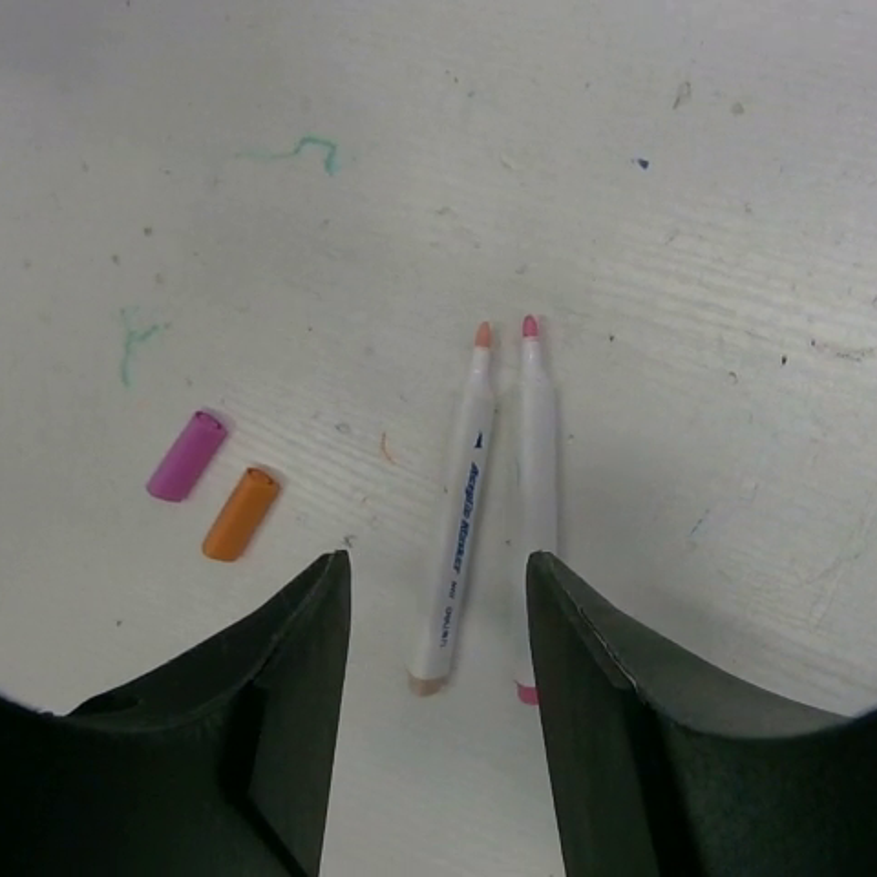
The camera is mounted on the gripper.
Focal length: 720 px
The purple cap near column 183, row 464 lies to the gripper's left.
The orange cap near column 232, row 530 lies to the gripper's left.
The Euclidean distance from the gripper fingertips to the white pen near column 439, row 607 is 7.0 centimetres.
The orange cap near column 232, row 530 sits 22.8 centimetres from the camera.
